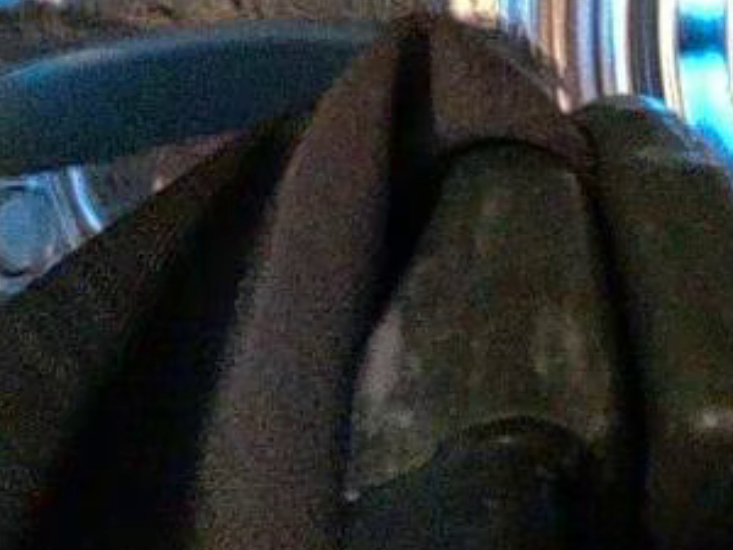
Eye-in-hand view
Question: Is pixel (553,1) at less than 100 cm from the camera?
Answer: yes

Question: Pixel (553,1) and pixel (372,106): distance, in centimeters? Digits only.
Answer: 41.5

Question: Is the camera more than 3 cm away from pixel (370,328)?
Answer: yes

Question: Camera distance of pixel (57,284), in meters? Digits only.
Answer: 0.078

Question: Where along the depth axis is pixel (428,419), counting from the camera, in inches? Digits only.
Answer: 2.4

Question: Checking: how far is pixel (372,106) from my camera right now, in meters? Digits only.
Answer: 0.083

